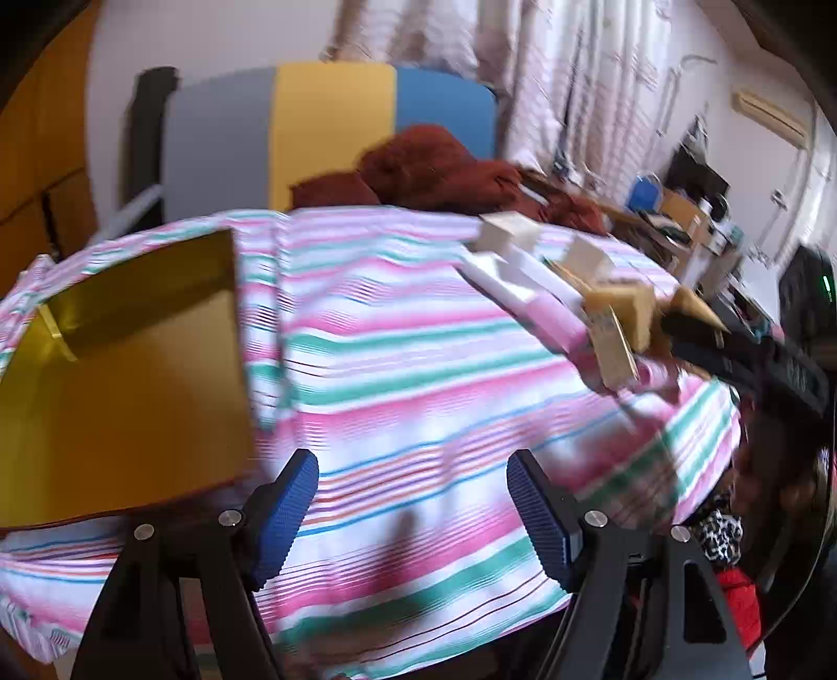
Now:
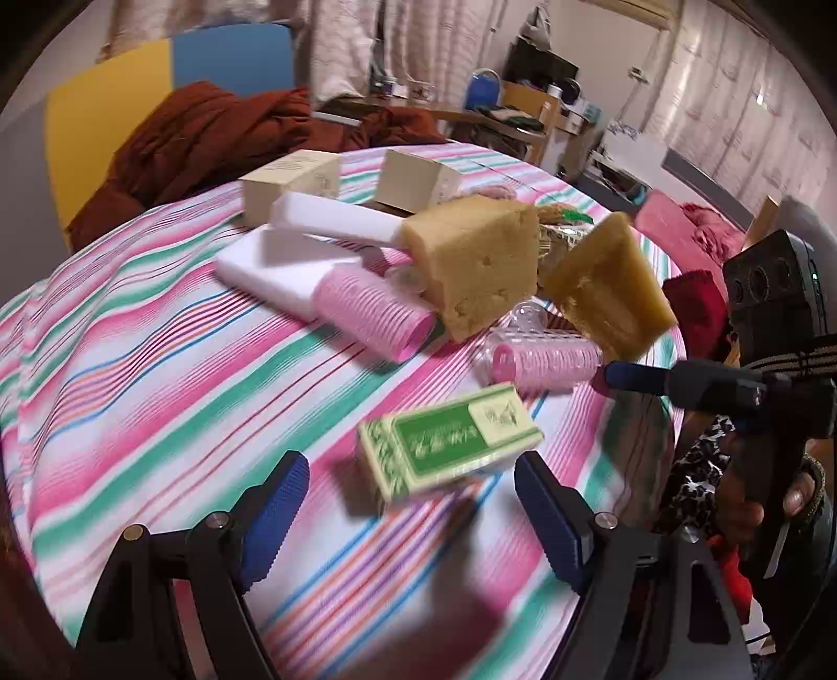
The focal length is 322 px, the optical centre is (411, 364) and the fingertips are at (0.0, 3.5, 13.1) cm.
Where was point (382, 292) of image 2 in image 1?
[566, 312]
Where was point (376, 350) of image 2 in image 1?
[554, 339]
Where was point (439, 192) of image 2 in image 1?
[599, 271]
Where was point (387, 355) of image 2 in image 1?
[559, 343]
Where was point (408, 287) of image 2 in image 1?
[577, 316]
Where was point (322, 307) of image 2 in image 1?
[530, 311]
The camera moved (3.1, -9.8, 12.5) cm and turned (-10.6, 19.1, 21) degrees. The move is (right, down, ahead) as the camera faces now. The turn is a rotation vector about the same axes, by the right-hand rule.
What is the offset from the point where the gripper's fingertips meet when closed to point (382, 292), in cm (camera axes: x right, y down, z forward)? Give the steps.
Match in image 1: (566, 312)
Lens distortion: too large to triangulate
Depth by eye ≈ 16.9 cm
Right of the camera = (x - centre x) · depth / focal length = (382 - 411) · 16.9 / 322 = -1.5 cm
Down from the camera = (y - centre y) · depth / focal length = (292 - 364) · 16.9 / 322 = -3.8 cm
Offset = (right, down, depth) - fingertips = (-1.5, -3.8, 16.9) - (0.0, 3.5, 13.1) = (-1.5, -7.3, 3.8) cm
If I closed now, would that point be between the fingertips? no
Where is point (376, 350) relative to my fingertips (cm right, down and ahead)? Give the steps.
Match in image 1: (554, 339)
Lens distortion: too large to triangulate
Depth by eye ≈ 16.8 cm
Right of the camera = (x - centre x) · depth / focal length = (376 - 411) · 16.8 / 322 = -1.8 cm
Down from the camera = (y - centre y) · depth / focal length = (350 - 364) · 16.8 / 322 = -0.7 cm
Offset = (right, down, depth) - fingertips = (-1.8, -0.7, 16.8) - (0.0, 3.5, 13.1) = (-1.8, -4.2, 3.7) cm
If I closed now, would that point be between the fingertips? no
